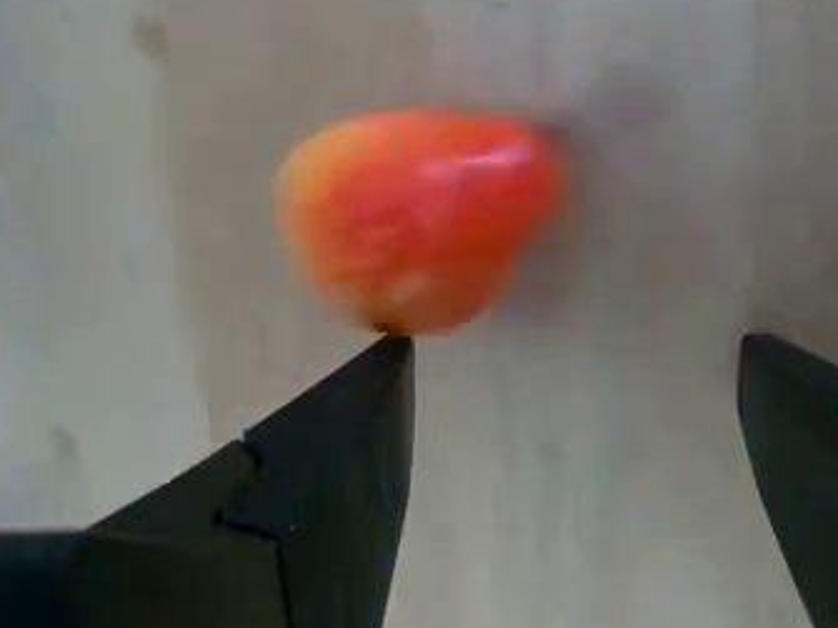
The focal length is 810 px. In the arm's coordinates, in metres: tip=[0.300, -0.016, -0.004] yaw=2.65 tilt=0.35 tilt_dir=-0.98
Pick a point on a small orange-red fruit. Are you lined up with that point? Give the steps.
Small orange-red fruit: at (419, 218)
Going straight down, the gripper lands at: (587, 337)
Error right in the image ≈ -0.017 m
Error up in the image ≈ 0.021 m
Image right, in the arm's axes = (cos(yaw), sin(yaw)) = (cos(2.65), sin(2.65)) = (-0.882, 0.472)
Image up, in the arm's axes = (-sin(yaw), cos(yaw)) = (-0.472, -0.882)
Move = error right · image right + error up · image up = -0.017 · (-0.882, 0.472) + 0.021 · (-0.472, -0.882) = (0.005, -0.027) m
Goal = tip + move = (0.300, -0.016) + (0.005, -0.027) = (0.305, -0.043) m
Length of the move = √(0.005² + (-0.027)²) = 0.027 m
Lined up (within 0.02 m)? 0.027 ≥ 0.02, so no
